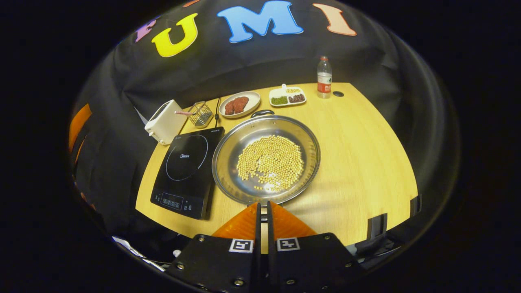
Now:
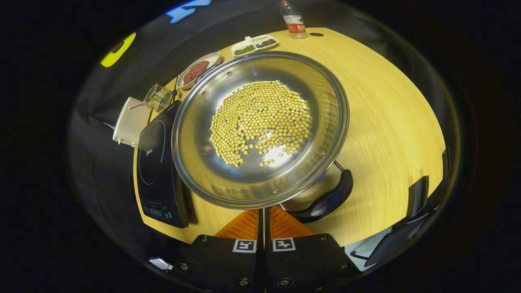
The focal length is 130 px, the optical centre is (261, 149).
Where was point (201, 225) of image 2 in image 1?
[211, 222]
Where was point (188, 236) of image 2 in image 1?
[191, 230]
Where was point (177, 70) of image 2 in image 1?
[219, 93]
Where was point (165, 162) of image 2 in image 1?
[199, 169]
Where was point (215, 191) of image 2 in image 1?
[244, 197]
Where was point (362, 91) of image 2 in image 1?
[349, 154]
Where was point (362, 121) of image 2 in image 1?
[341, 173]
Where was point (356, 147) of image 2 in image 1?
[332, 189]
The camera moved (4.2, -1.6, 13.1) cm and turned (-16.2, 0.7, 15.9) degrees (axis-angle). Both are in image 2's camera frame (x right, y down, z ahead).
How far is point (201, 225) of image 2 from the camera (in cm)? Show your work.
Match in image 1: (211, 222)
Lens distortion: too large to triangulate
Depth ≈ 20.7 cm
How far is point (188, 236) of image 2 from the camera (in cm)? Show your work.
Match in image 1: (191, 230)
Lens distortion: too large to triangulate
Depth ≈ 21.1 cm
